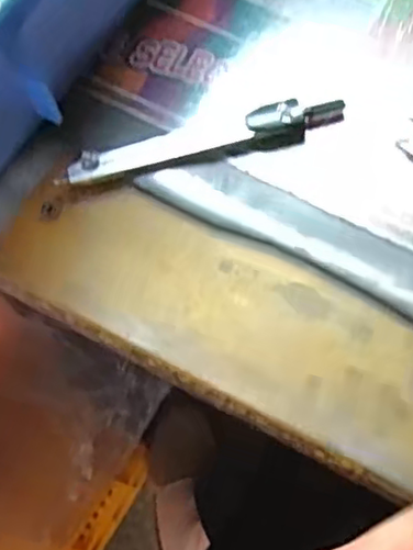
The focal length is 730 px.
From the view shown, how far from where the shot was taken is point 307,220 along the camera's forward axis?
0.279m

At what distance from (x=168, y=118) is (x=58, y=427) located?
0.410 meters

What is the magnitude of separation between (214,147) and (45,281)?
3.30 inches

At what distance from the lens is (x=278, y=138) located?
0.967ft

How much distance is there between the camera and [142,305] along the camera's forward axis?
0.276m

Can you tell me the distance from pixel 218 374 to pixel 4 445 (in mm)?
380

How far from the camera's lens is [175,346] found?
269 millimetres

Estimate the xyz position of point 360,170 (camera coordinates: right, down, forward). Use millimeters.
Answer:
(62, -42, 287)

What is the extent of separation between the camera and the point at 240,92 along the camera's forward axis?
0.998 feet

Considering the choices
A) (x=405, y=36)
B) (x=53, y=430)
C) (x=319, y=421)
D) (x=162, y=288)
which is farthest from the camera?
(x=53, y=430)

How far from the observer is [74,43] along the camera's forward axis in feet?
0.965

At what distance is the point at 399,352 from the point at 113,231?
11.8cm

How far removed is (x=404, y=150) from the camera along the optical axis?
0.941 ft

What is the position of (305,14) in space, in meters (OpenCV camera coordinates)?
(0.044, -0.114, 0.316)

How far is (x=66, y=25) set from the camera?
0.915ft

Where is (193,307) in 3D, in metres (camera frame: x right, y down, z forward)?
(-0.004, 0.012, 0.273)

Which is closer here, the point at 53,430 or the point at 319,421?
the point at 319,421

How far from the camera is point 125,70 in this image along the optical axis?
1.040 feet

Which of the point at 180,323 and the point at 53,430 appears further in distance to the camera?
the point at 53,430

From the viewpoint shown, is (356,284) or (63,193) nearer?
(356,284)

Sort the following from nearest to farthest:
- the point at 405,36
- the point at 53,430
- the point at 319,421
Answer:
the point at 319,421
the point at 405,36
the point at 53,430

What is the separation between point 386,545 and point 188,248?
12.7 cm

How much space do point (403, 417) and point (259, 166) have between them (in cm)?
11.3
